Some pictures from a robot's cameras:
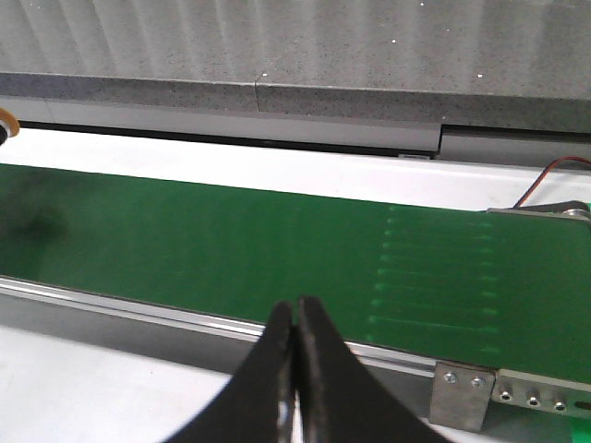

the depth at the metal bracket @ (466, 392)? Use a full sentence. The metal bracket @ (466, 392) lies at roughly 28.4 centimeters from the camera.
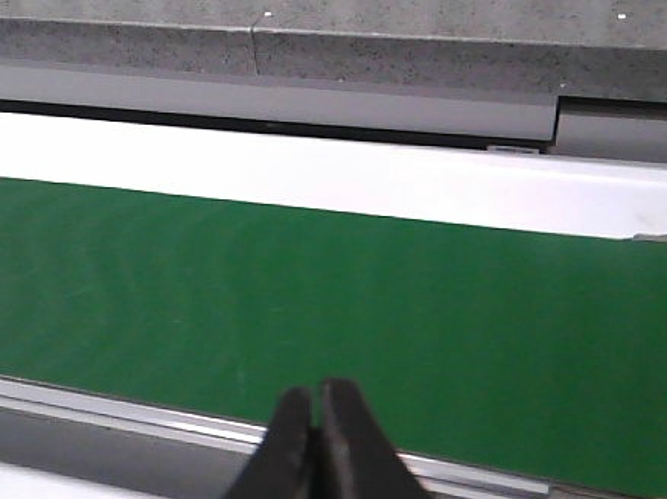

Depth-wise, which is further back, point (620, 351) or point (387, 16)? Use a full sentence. Of point (620, 351) and point (387, 16), the one farther from the camera is point (387, 16).
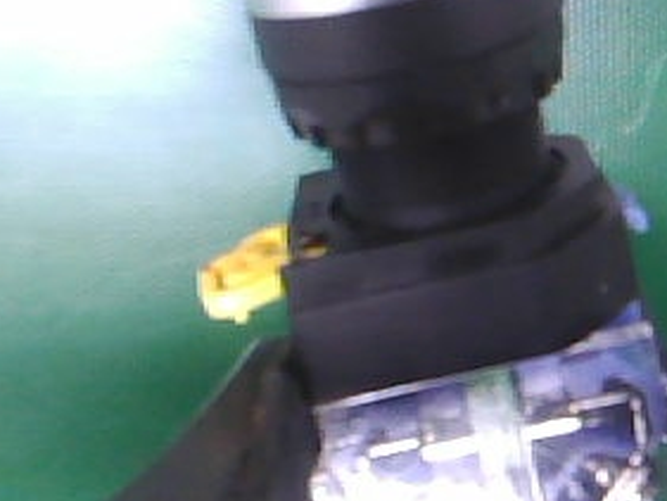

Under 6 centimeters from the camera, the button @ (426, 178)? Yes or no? no
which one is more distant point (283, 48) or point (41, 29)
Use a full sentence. Out of point (283, 48) and point (41, 29), the one further from the camera is point (41, 29).
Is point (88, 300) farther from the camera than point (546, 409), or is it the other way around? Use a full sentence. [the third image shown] When point (88, 300) and point (546, 409) are compared by camera distance, the farther is point (88, 300).
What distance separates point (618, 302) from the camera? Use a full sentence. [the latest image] The distance from the camera to point (618, 302) comes out to 11.2 centimeters.
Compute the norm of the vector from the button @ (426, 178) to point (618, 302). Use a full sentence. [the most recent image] Taking depth into account, the button @ (426, 178) and point (618, 302) are 2.3 centimeters apart.
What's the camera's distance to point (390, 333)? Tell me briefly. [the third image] Along the camera's viewing axis, point (390, 333) is 11.1 centimeters out.
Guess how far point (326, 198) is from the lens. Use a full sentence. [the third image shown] From where the picture was taken, point (326, 198) is about 12.3 centimeters away.
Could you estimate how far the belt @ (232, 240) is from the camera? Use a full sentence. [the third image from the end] In camera coordinates, the belt @ (232, 240) has a depth of 37.9 centimeters.
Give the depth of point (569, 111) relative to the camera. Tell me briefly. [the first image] In camera coordinates, point (569, 111) has a depth of 47.3 centimeters.
